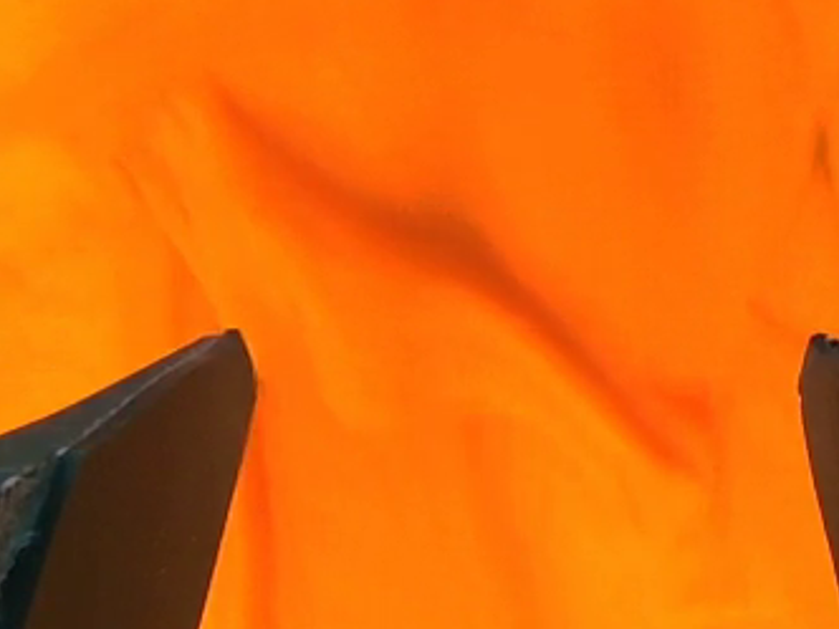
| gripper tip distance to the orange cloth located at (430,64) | 12.4 centimetres. |
